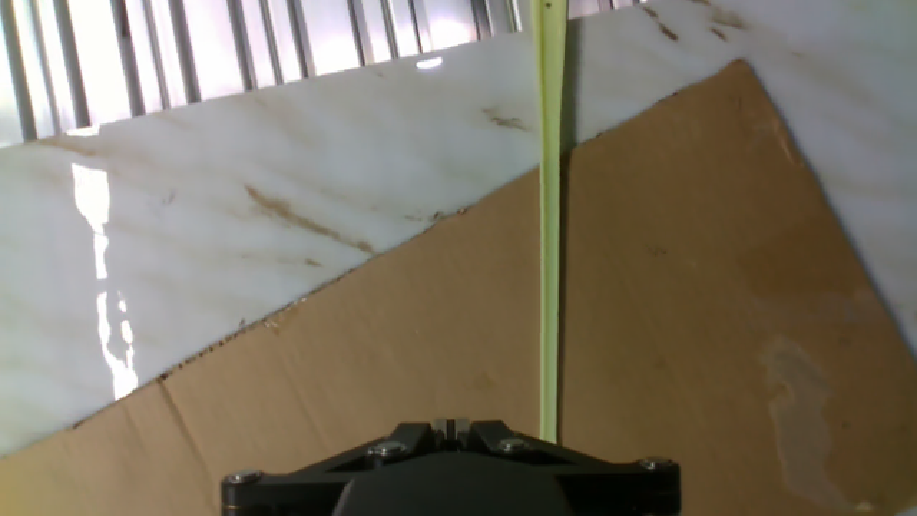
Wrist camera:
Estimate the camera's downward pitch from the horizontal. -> 86°.
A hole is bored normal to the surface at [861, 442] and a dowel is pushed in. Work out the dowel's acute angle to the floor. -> 89°.
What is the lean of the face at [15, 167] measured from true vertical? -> 90°.
